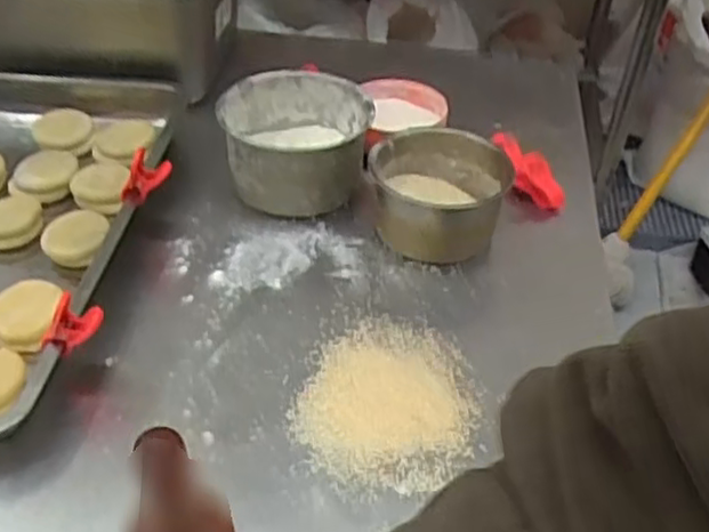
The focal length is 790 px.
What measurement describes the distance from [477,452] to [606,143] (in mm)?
1739

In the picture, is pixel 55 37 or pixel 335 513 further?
pixel 55 37

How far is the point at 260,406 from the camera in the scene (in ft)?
1.960

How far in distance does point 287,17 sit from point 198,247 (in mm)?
1347

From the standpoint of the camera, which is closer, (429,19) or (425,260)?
(425,260)

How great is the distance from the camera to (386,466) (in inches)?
22.26

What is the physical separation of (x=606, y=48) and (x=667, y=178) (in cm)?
83.9

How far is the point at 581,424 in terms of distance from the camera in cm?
27.8

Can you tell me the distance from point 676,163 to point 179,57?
4.558 feet

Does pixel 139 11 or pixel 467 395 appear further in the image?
pixel 139 11

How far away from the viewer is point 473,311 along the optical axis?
0.705 metres

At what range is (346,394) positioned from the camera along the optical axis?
612 millimetres

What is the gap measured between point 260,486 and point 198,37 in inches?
20.72

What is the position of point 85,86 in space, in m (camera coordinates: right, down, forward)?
(-0.297, -0.198, 0.861)

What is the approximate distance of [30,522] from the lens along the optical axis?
0.516 metres

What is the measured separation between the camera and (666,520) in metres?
0.250

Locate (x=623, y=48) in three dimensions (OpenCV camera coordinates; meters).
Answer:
(0.915, -0.739, 2.696)

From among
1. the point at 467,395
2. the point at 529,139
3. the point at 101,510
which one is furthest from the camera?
the point at 529,139

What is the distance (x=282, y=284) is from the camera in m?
0.711

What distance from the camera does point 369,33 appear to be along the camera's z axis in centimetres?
210.0

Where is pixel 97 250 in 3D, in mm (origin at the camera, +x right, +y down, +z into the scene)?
(-231, -14, 700)

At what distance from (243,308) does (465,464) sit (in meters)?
0.233

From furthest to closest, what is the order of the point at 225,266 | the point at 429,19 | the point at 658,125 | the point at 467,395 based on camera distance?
the point at 658,125, the point at 429,19, the point at 225,266, the point at 467,395
